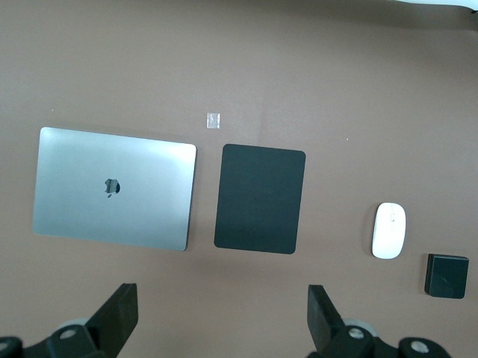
To photograph it on a seamless paper sweep, which of the silver laptop at (108, 188) or the white mouse at (389, 230) would need the shorter sheet? -> the white mouse
To drag the white mouse at (389, 230) toward the middle of the image, which side of it do you hold, right or left? -> left
Would pushing the silver laptop at (108, 188) to the right, as seen from the camera, move it toward the white mouse at (389, 230)? -> yes
